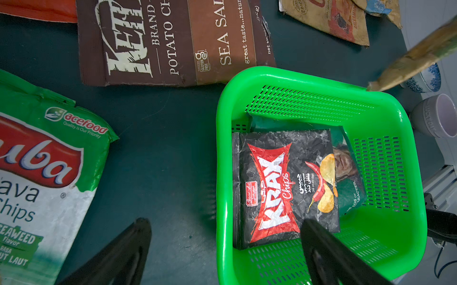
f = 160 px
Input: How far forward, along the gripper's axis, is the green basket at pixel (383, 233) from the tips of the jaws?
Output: 12.3 centimeters
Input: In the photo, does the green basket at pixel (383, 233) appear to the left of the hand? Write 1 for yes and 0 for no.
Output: 0
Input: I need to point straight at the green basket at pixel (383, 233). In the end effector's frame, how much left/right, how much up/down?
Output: right by 28.5 centimeters, down by 18.6 centimeters
